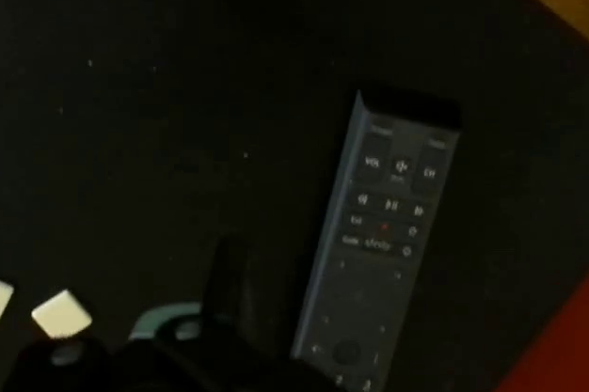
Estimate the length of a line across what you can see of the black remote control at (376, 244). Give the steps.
Actual size ≈ 4.7 cm
Edge pixels: (323, 230), (422, 256)
Size in the image = √((422 − 323)² + (256 − 230)²) = 102 px
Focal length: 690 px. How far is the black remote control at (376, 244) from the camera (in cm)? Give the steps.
Depth = focal length × actual size / size in the image = 690 × 4.7 / 102 = 31.8 cm
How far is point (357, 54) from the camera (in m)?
0.292
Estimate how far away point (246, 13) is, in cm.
27.9
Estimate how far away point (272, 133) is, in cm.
29.8
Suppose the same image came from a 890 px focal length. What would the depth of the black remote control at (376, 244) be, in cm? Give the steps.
Depth = focal length × actual size / size in the image = 890 × 4.7 / 102 = 41.0 cm
